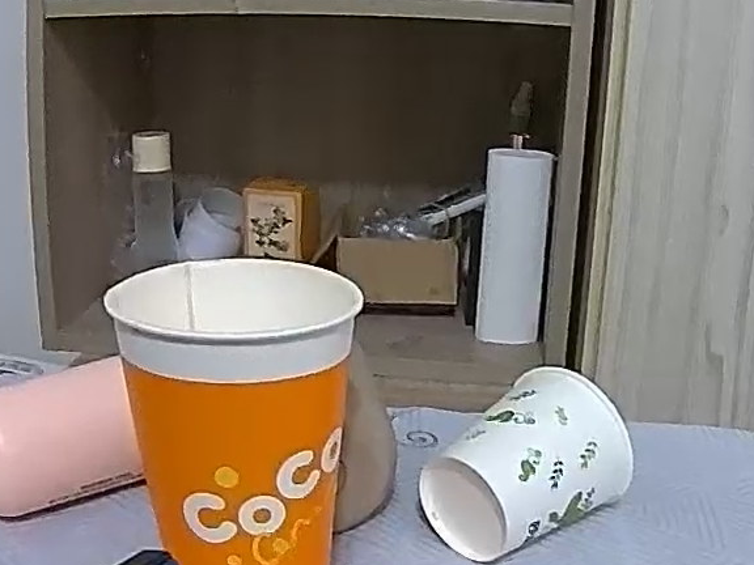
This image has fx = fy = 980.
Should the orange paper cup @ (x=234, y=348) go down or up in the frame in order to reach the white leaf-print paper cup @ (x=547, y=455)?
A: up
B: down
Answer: B
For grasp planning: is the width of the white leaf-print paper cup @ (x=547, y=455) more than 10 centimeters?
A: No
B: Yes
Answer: A
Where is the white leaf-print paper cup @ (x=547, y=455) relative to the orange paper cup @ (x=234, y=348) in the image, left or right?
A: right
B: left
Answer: A
